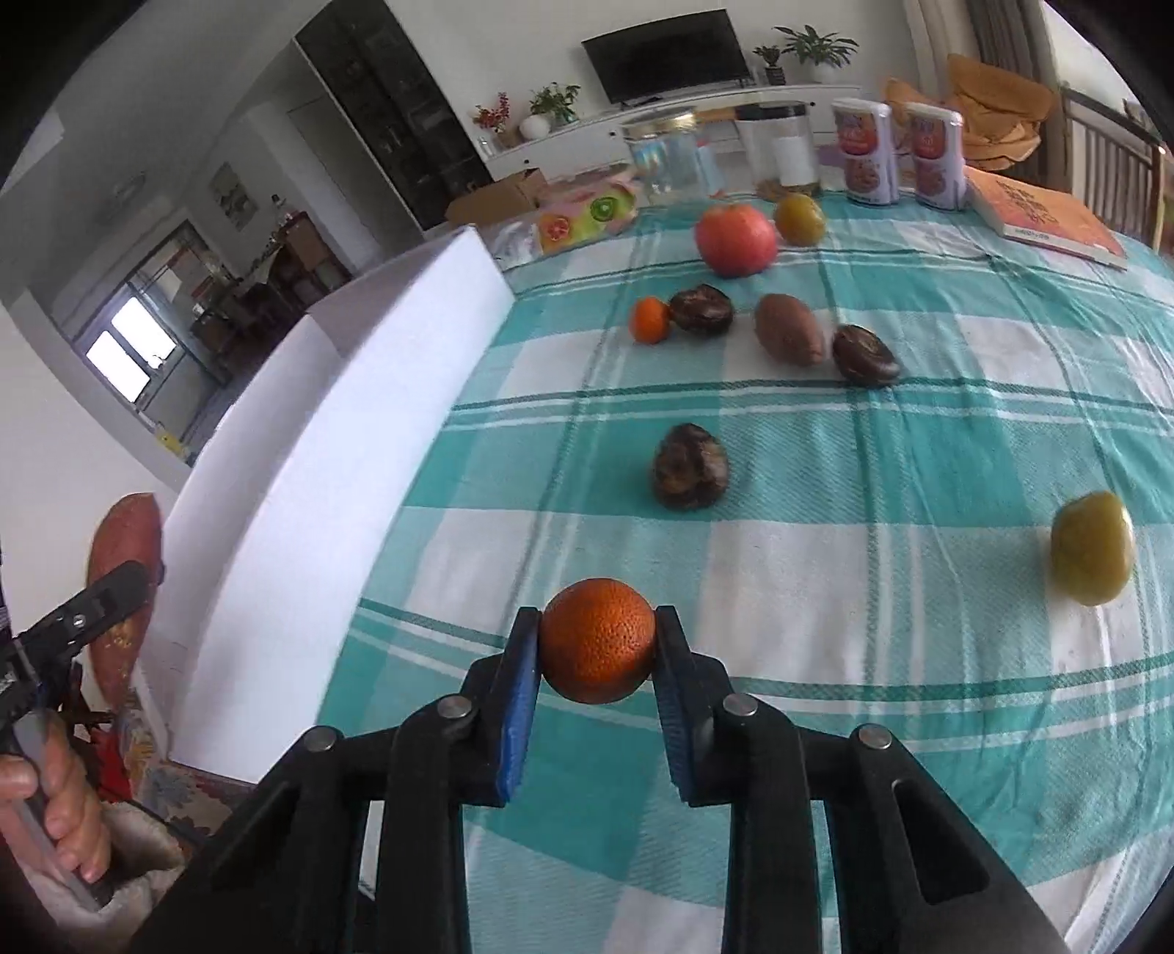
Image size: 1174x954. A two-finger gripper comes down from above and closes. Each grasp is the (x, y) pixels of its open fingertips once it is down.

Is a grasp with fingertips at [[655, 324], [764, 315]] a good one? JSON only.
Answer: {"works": false, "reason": "finger_hits_object"}

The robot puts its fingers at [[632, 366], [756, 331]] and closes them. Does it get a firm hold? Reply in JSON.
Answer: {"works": false, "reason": "misses"}

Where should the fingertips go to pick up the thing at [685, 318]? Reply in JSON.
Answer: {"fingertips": [[626, 346], [741, 309]]}

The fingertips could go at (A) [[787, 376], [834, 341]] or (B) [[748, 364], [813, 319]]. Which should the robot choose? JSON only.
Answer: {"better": "B", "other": "blocked"}

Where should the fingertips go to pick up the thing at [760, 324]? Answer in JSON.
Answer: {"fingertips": [[756, 373], [823, 321]]}

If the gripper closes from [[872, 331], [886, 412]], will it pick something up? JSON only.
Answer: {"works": true}

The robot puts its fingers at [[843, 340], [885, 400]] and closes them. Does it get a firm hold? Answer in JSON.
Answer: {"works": true}

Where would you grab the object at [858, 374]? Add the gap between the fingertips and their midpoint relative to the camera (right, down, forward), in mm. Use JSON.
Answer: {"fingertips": [[875, 331], [879, 413]], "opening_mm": 76, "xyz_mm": [167, -80, 219]}

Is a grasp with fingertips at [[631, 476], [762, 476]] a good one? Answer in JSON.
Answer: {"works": true}

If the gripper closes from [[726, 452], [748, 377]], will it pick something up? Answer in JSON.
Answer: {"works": false, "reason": "finger_hits_object"}

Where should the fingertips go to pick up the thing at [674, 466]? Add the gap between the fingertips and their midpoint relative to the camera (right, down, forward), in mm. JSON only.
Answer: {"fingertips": [[634, 498], [748, 461]], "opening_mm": 62, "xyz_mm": [49, -13, 226]}

